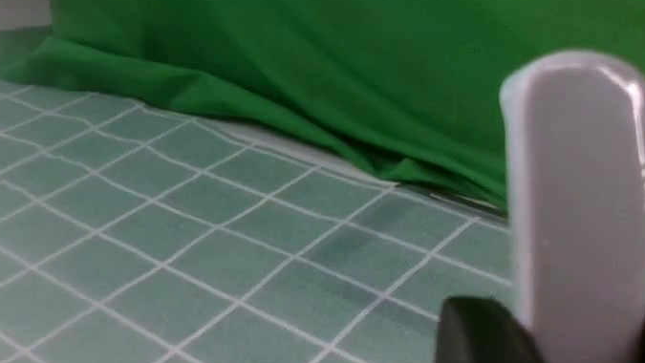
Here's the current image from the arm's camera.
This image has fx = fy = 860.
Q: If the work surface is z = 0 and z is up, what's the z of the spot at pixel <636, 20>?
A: 0.103 m
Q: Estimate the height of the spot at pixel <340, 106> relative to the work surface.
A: 0.024 m
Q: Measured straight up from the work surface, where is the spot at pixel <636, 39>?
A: 0.095 m
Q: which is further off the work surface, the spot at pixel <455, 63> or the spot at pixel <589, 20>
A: The spot at pixel <589, 20>
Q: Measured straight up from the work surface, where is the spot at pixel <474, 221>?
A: 0.000 m
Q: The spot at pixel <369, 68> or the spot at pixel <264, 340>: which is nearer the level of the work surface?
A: The spot at pixel <264, 340>
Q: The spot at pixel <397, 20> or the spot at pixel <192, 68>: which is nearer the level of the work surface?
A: The spot at pixel <192, 68>
